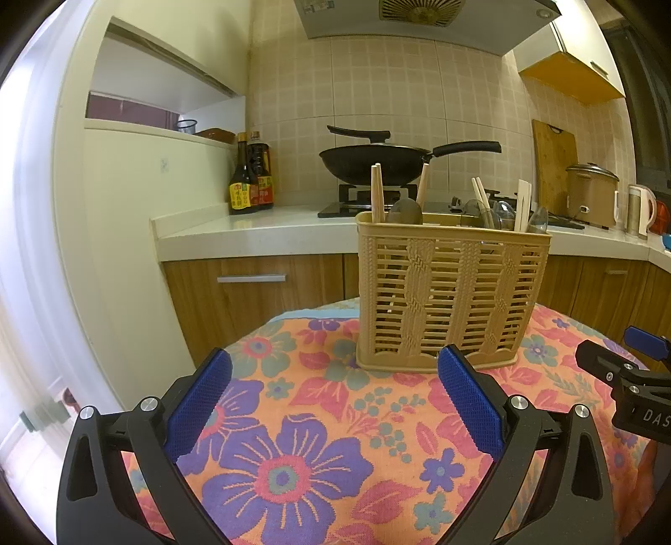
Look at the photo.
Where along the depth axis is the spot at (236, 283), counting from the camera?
Maybe 48.3 cm.
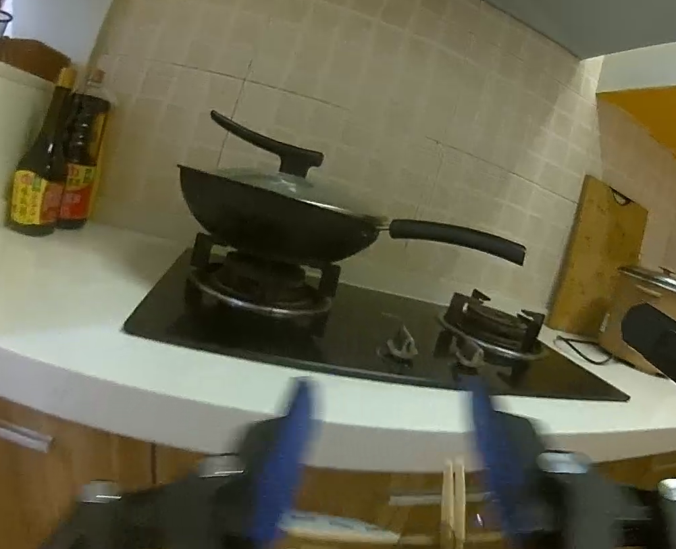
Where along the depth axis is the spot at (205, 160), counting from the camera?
Maybe 82.2 cm.
